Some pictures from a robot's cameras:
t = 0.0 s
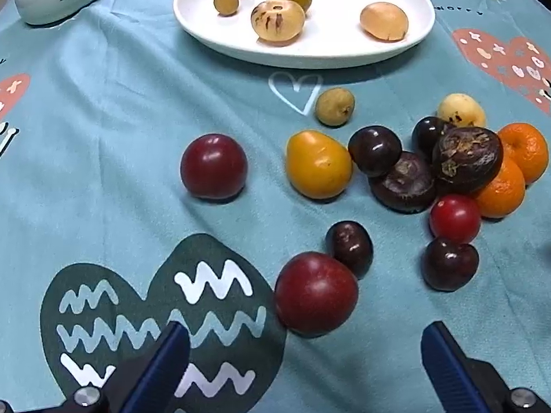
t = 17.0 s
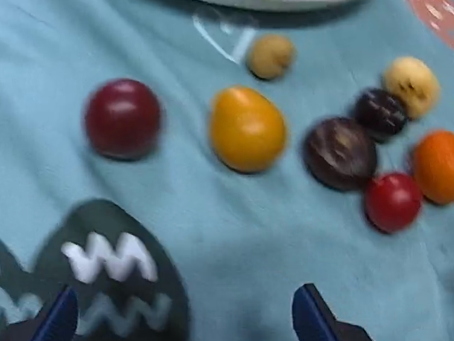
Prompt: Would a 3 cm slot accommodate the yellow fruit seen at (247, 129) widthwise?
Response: Nope.

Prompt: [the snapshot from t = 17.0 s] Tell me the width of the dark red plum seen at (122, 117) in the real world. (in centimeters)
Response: Edge to edge, the dark red plum seen at (122, 117) spans 3.6 cm.

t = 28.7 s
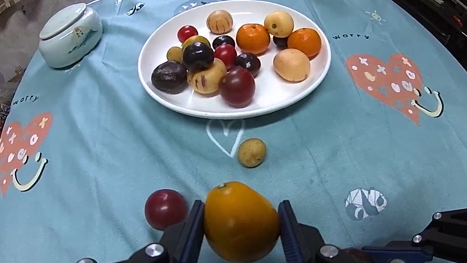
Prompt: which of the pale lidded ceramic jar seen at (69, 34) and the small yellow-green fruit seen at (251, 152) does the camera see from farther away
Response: Of the pale lidded ceramic jar seen at (69, 34) and the small yellow-green fruit seen at (251, 152), the more remote from the camera is the pale lidded ceramic jar.

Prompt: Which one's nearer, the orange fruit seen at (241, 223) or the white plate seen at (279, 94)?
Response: The orange fruit seen at (241, 223) and the white plate seen at (279, 94) differ in depth, and the closer of them is the orange fruit.

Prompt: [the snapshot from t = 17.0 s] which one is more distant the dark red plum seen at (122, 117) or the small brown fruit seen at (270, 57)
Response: Of the two, the dark red plum seen at (122, 117) and the small brown fruit seen at (270, 57), the farther is the small brown fruit.

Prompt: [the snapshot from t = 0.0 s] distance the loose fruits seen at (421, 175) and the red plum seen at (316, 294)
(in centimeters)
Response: The actual distance between the loose fruits seen at (421, 175) and the red plum seen at (316, 294) is close to 10.4 cm.

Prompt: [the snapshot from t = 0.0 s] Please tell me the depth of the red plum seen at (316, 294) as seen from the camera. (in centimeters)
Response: Seen from the camera, the red plum seen at (316, 294) lies at a depth of 15.5 cm.

